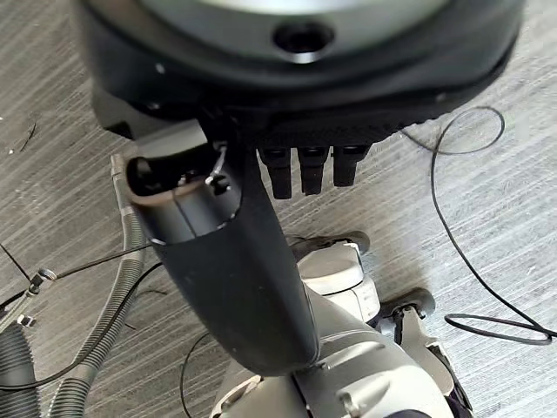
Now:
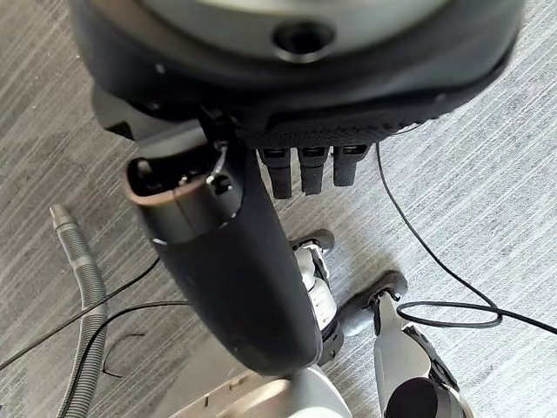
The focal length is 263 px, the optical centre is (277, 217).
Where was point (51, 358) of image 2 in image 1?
[74, 296]
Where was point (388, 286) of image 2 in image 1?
[415, 302]
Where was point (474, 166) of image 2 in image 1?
[523, 202]
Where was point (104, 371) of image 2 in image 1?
[120, 320]
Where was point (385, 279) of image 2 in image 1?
[412, 294]
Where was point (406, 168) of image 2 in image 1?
[455, 189]
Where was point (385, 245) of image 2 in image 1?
[417, 259]
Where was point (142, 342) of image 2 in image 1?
[162, 301]
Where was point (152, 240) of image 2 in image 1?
on the gripper
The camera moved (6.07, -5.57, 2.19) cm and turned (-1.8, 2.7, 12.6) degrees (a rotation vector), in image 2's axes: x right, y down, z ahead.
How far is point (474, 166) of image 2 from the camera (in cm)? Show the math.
In image 1: (523, 202)
Lens distortion: small
Without the rotation = (523, 202) rotated by (1.8, -2.7, -12.6) degrees = (492, 144)
Parallax in y = 144 - 166 = -22 px
Pixels from centre = 144 - 217 = -73 px
Depth = (focal length * move down - pixels from centre * move ahead) / parallax = (263 * (-5.57) - (-73) * 2.19) / (-22) = (-1464.91 - (-159.87)) / (-22) = -1305.04 / (-22) = 59.3 cm
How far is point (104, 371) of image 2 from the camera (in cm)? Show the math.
In image 1: (120, 320)
Lens distortion: small
Without the rotation = (120, 320) rotated by (1.8, -2.7, -12.6) degrees = (131, 347)
Parallax in x = 131 - 104 = 27 px
Pixels from centre = 131 - 277 = -146 px
Depth = (focal length * move right - pixels from centre * move ahead) / parallax = (263 * 6.07 - (-146) * 2.19) / 27 = (1596.41 - (-319.74)) / 27 = 1916.15 / 27 = 71.0 cm
